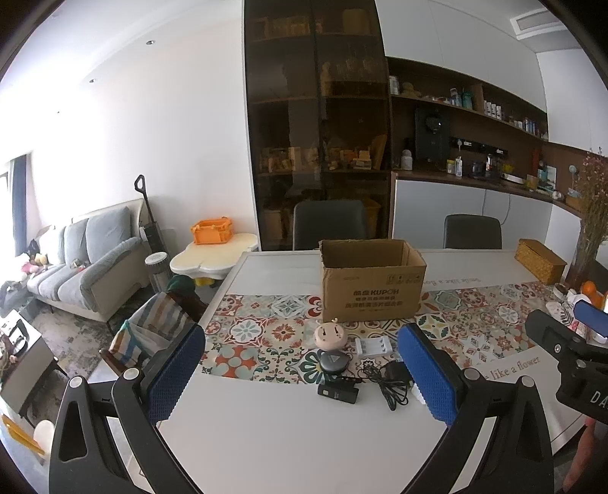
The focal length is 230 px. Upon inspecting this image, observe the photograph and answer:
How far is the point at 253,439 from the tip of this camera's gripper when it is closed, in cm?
31.4

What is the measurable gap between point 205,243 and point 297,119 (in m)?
1.122

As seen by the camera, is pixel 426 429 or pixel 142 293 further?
pixel 142 293

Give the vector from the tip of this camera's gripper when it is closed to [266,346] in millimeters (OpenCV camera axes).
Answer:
(-78, 159, 357)

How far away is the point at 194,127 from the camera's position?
152.1cm

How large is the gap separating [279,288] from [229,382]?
0.342m

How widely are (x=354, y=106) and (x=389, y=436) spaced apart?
1479 millimetres

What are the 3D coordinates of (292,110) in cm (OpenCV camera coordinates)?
(-5.3, -86.3, 117.0)

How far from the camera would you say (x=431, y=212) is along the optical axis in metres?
1.223

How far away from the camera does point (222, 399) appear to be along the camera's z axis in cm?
35.9

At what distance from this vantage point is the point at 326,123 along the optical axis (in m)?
1.214

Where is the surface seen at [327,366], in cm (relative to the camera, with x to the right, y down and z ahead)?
(4.8, 20.2, 40.2)

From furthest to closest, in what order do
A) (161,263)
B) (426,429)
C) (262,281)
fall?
(161,263) → (262,281) → (426,429)

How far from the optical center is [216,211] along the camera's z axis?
71.44 inches

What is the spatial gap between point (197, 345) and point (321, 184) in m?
1.405

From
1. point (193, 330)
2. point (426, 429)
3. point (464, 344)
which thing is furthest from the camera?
point (464, 344)

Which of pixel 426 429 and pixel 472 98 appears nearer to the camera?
pixel 426 429

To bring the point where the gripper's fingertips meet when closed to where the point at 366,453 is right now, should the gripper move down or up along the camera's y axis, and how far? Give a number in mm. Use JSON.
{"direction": "down", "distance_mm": 266}

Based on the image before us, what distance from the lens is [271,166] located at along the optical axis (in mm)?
1371

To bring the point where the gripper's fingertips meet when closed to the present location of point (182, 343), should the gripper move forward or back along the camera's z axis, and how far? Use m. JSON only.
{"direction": "back", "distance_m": 0.046}

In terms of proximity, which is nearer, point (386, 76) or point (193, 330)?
point (193, 330)

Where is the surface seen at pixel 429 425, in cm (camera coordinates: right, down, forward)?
(21.7, 28.3, 27.5)

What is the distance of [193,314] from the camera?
0.640m

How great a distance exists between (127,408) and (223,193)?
6.177 feet

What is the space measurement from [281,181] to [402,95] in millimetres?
989

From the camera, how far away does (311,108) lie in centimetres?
115.8

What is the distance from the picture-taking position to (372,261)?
2.007 feet
